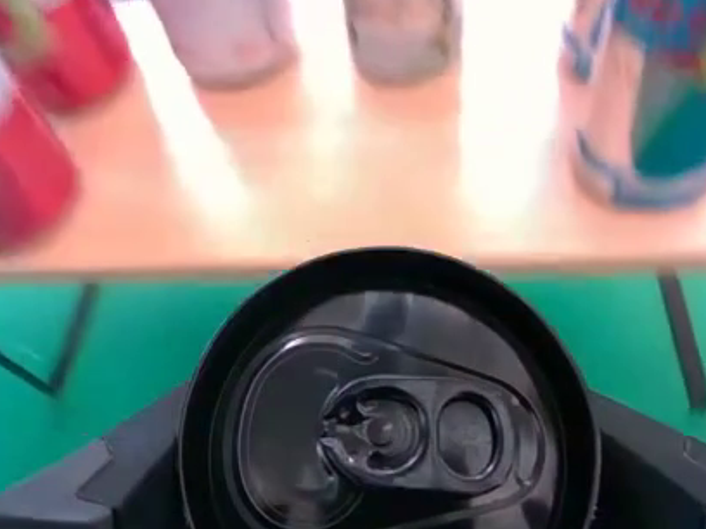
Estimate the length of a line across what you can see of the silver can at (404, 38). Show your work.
Physical span ≈ 5.1 cm
Edge pixels: (350, 38), (459, 38)
Span in the image = 459 - 350 = 109 px
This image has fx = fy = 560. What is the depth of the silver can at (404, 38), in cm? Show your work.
Depth = focal length * physical span / span in the image = 560 * 5.1 / 109 = 26.2 cm
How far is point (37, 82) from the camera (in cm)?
27.6
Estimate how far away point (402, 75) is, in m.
0.263
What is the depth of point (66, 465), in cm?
6.6
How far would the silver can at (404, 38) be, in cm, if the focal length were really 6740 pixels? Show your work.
Depth = focal length * physical span / span in the image = 6740 * 5.1 / 109 = 315.4 cm
